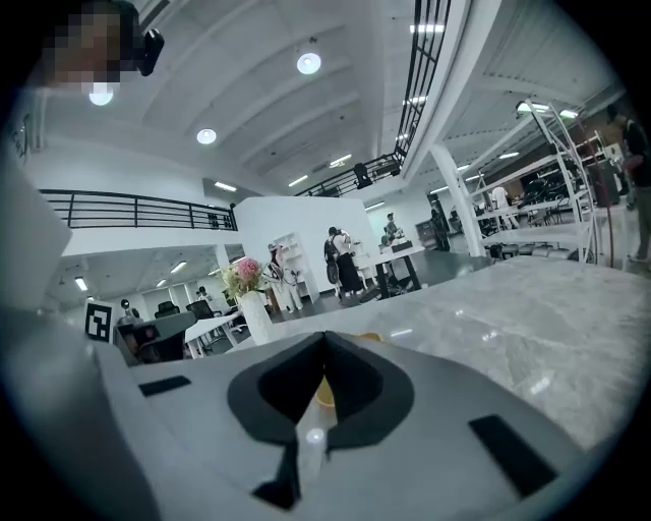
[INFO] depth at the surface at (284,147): 542 cm.
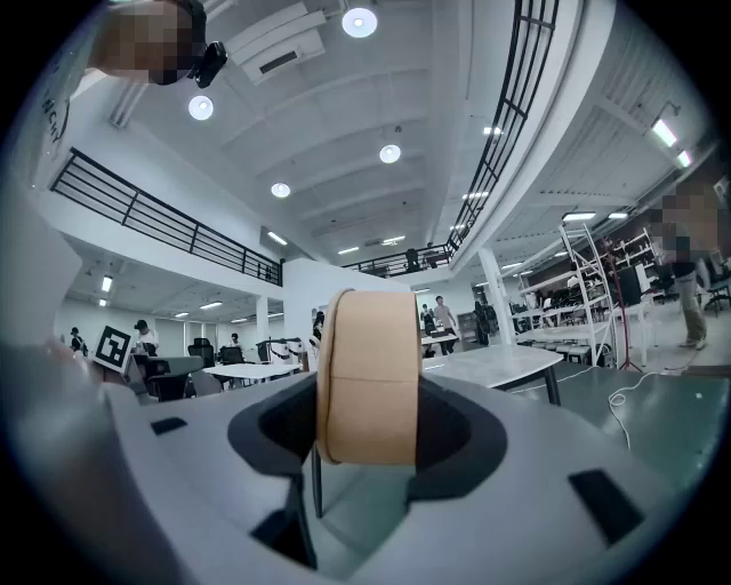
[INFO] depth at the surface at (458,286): 579 cm.
